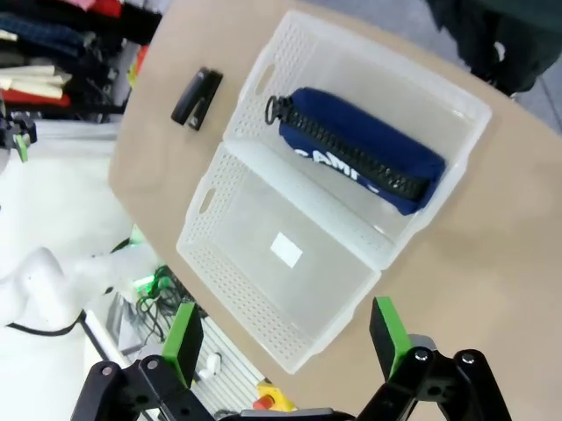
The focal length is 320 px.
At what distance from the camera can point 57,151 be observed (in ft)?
4.769

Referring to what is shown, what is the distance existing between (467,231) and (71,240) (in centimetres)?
213.9

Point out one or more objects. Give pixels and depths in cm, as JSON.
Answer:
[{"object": "stapler", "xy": [198, 98], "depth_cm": 53.0}, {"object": "pouch", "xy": [362, 161], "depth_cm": 31.5}]

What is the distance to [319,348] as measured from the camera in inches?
15.49

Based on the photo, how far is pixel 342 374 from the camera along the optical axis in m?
0.457

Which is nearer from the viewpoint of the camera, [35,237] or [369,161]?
[369,161]

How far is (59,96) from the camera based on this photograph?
1349mm

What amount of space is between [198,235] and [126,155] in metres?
0.364

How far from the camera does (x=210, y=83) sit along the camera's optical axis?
1.735ft

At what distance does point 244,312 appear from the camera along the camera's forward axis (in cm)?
47.8

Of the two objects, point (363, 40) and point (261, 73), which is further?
point (261, 73)

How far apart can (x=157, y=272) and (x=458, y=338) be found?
793mm

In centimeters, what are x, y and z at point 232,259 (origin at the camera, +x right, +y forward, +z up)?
(-8.8, 56.0, -7.8)

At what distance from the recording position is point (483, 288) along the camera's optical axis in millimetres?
335

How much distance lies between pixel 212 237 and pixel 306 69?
332 millimetres

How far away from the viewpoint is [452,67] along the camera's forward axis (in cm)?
33.0

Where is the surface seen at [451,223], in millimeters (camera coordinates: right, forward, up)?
(208, 354, -9)
